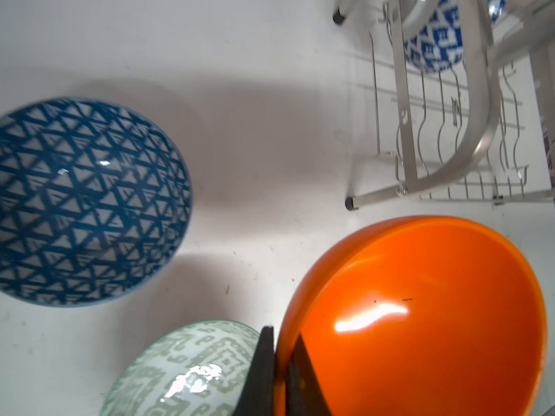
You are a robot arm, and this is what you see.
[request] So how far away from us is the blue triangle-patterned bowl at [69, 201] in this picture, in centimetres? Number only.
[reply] 17.2
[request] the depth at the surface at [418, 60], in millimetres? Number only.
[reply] 236
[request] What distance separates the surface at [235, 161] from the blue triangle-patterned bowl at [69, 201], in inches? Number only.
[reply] 5.2
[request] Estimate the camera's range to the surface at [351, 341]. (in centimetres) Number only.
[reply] 11.8
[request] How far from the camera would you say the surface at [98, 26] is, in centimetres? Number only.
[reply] 19.8
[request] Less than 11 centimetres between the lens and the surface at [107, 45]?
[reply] No.
